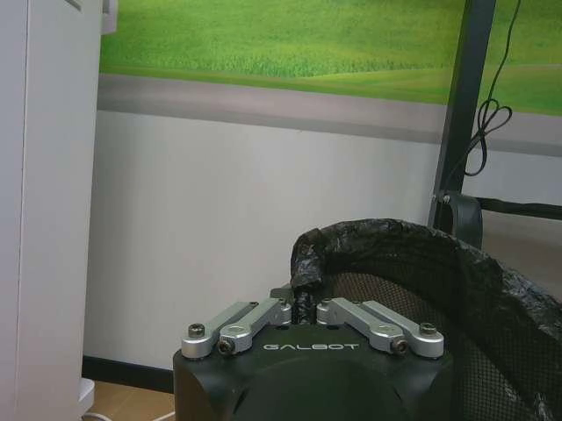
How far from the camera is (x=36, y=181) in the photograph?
0.498 meters

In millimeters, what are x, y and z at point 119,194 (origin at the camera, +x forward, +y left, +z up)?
(839, 392, 50)

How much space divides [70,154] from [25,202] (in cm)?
11.5

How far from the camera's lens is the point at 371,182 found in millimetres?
781

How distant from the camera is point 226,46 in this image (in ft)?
2.552

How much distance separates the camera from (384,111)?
2.497ft

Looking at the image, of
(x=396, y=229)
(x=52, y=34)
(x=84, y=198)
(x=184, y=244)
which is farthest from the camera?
(x=184, y=244)

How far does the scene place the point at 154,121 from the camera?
0.811 metres

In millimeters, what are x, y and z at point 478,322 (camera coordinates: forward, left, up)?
(270, -155, -85)

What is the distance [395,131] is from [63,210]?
2.183 feet

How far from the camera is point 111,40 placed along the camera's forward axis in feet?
2.626

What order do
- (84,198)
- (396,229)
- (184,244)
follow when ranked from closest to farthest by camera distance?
(396,229) < (84,198) < (184,244)

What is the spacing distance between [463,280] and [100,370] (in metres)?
0.943

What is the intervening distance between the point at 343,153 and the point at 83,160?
1.701ft

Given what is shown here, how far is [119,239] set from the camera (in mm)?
852

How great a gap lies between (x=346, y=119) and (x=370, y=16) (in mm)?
225

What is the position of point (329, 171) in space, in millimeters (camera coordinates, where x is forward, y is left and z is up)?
(787, -110, 99)

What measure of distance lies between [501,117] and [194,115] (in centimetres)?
67.8

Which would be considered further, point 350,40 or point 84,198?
point 350,40

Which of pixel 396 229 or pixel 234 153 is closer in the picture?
pixel 396 229

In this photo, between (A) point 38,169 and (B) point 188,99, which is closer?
(A) point 38,169

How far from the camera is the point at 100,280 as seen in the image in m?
0.868

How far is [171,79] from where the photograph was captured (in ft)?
2.616
